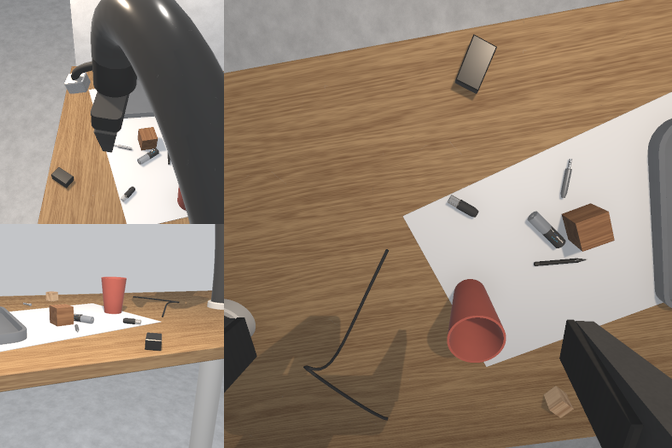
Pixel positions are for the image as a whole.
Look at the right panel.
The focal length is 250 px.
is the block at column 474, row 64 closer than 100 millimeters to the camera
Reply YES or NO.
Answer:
NO
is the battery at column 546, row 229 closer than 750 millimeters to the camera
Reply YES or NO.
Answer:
YES
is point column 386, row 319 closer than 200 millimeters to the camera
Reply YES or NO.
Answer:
NO
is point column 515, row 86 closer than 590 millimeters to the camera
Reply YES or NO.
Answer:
YES
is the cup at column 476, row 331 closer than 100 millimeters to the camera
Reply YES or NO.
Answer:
NO
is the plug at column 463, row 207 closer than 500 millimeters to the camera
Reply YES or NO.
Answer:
YES
